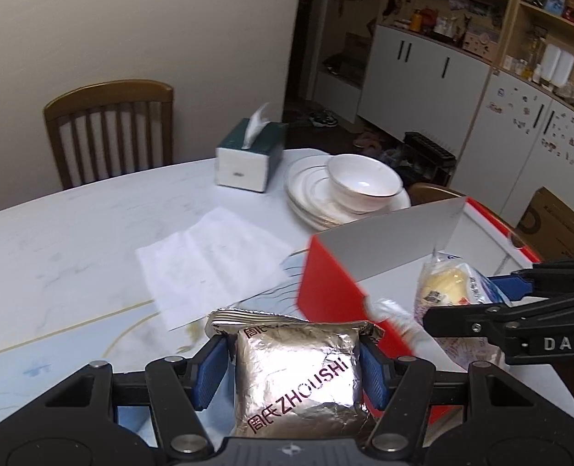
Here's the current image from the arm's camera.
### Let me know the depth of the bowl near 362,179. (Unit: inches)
about 20.7 inches

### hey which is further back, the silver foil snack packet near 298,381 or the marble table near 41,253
the marble table

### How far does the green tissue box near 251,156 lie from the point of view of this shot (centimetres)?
about 53.7 centimetres

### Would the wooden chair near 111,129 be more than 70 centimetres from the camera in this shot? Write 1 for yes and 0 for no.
1

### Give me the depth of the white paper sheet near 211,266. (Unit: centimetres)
about 43.2 centimetres

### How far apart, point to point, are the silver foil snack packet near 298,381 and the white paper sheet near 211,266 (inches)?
about 12.9 inches

